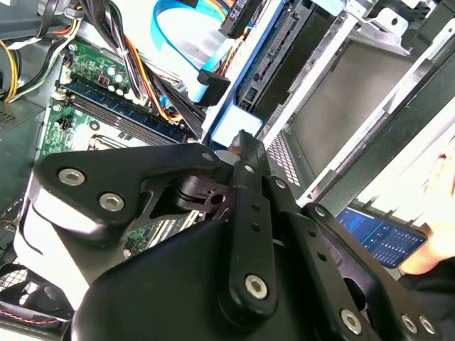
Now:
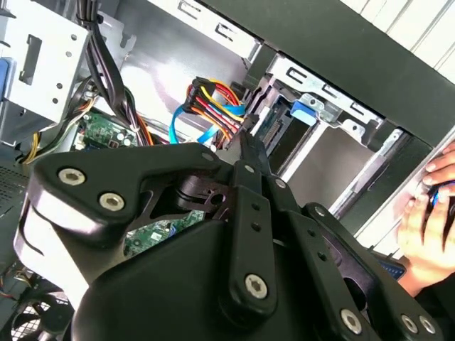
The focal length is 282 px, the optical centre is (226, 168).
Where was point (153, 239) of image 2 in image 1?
hidden
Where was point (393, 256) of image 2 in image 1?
[414, 223]
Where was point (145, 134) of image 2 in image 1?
[135, 61]
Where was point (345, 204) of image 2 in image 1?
[372, 131]
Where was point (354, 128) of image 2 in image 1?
[393, 22]
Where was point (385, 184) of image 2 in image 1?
[430, 99]
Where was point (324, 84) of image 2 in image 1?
out of view
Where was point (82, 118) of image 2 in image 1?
[67, 48]
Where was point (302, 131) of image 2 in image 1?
[323, 29]
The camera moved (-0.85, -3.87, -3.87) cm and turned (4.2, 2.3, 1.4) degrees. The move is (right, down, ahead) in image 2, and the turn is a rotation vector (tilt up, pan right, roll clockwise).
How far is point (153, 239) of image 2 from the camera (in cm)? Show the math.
Match in image 1: hidden, so can't triangulate
Depth by eye: about 40.5 cm
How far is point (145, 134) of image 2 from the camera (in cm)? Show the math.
Match in image 1: (135, 61)
Lens distortion: small
With the camera's turn undone = (135, 61) rotated by (-4.2, -2.3, -1.4) degrees = (122, 85)
Shift in y = 85 - 134 = -49 px
Pixels from centre = 85 - 168 = -83 px
Depth = (focal length * move down - pixels from centre * move ahead) / shift = (282 * (-3.87) - (-83) * (-3.87)) / (-49) = (-1091.34 - 321.21) / (-49) = -1412.55 / (-49) = 28.8 cm
